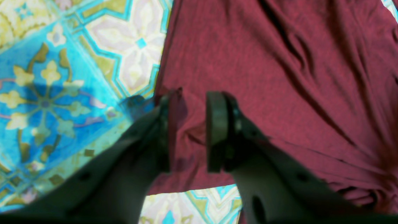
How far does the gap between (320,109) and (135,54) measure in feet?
0.815

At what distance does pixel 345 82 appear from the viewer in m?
0.276

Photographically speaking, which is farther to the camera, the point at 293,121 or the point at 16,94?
the point at 293,121

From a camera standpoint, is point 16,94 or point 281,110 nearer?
point 16,94

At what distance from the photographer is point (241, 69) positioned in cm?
20.8

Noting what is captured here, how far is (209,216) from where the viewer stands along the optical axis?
0.222 meters

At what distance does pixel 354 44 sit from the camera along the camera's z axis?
0.883ft

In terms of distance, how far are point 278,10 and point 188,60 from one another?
0.121 meters

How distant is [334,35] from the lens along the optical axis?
0.254 meters

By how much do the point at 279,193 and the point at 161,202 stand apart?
0.164 m

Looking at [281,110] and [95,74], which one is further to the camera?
[281,110]

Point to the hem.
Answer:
[169,48]

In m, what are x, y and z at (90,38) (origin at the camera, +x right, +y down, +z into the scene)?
(-0.087, -0.059, 0.152)

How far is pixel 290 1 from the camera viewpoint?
0.715 feet

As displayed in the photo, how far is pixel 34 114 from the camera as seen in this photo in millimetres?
146

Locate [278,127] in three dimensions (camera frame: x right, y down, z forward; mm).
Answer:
(101, 20, 241)

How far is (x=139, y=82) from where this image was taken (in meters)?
0.171

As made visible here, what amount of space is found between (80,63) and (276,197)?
0.540 feet
